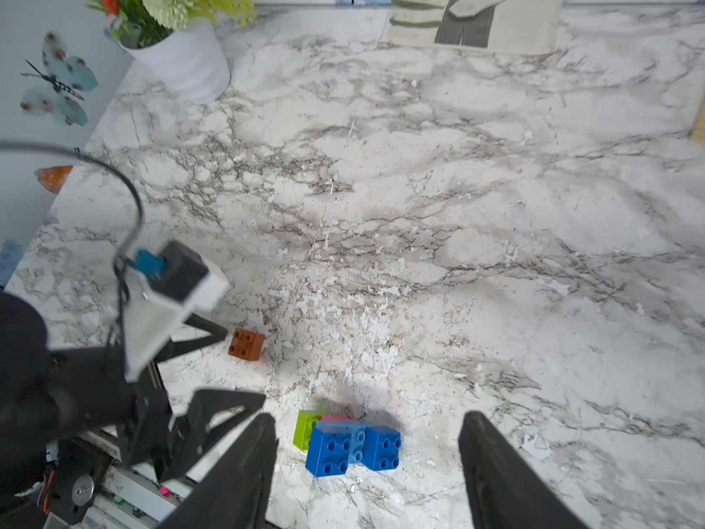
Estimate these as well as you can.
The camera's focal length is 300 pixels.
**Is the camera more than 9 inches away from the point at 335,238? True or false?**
true

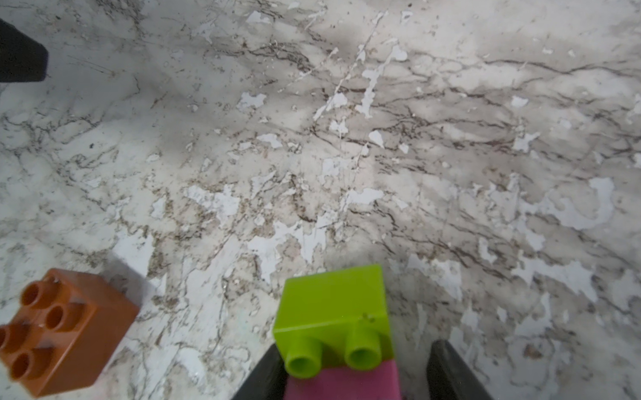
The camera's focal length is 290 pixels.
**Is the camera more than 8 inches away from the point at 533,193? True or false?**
false

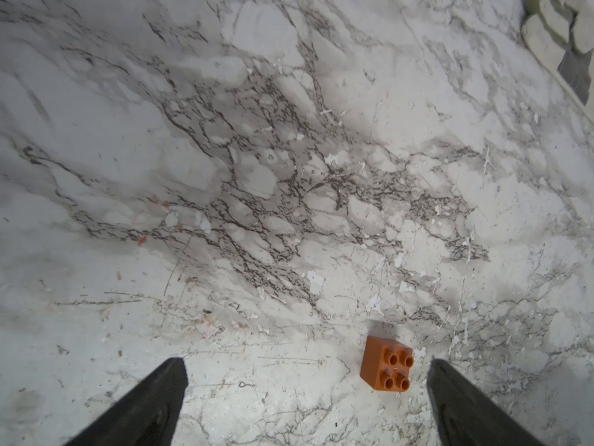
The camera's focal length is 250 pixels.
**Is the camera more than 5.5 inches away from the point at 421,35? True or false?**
true

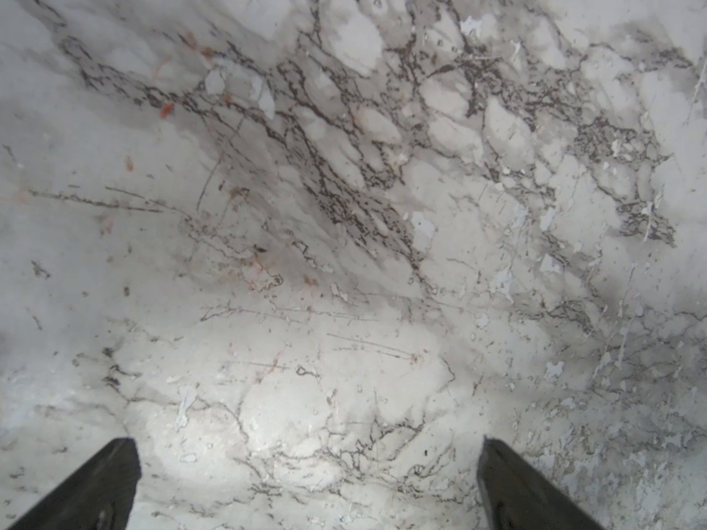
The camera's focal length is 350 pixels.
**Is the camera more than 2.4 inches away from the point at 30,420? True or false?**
true

